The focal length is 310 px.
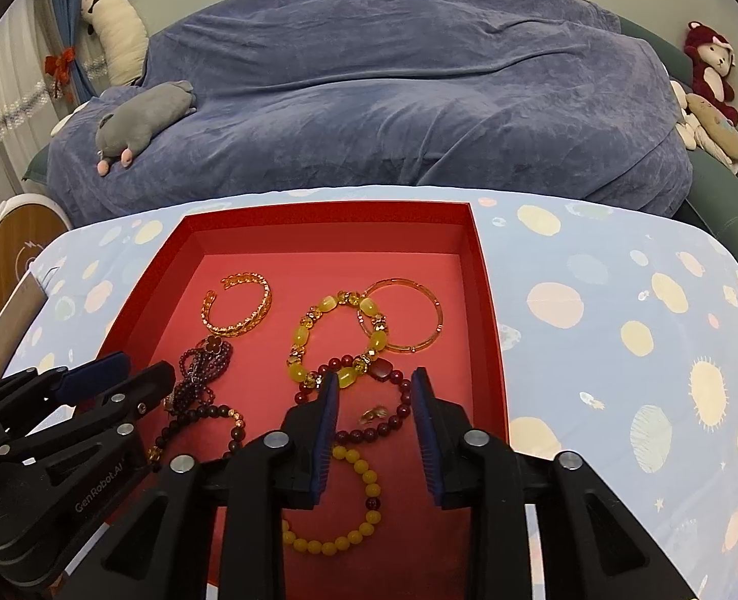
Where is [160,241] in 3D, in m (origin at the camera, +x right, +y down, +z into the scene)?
(-0.243, -0.068, 0.306)

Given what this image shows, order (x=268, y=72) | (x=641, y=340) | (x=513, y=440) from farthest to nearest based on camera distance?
(x=268, y=72) → (x=641, y=340) → (x=513, y=440)

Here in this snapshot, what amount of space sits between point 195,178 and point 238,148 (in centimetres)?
15.5

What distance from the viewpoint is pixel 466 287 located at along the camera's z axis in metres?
0.212

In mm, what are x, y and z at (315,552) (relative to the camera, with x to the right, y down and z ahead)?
(-27, 124, 117)

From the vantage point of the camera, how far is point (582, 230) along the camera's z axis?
25.8cm

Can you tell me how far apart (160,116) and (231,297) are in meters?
1.002

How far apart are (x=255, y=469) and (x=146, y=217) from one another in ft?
1.436

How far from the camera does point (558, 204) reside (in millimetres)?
286

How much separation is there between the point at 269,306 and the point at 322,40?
105.7 cm

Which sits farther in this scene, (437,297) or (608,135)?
(608,135)

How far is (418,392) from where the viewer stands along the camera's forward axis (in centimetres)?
10.2

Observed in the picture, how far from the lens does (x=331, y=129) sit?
650mm

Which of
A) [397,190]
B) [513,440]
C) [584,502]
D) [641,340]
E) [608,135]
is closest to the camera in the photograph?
[584,502]

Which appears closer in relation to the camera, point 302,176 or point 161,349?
point 161,349

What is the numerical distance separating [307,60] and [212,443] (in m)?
1.133

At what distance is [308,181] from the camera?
0.716 metres

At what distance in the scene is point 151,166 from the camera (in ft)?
2.311

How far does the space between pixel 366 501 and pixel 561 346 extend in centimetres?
15.7

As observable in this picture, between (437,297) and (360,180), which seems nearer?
(437,297)

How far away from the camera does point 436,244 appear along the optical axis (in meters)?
0.239

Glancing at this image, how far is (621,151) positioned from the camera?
1.858ft

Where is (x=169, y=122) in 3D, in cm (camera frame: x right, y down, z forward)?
(-70.2, -62.1, 81.3)
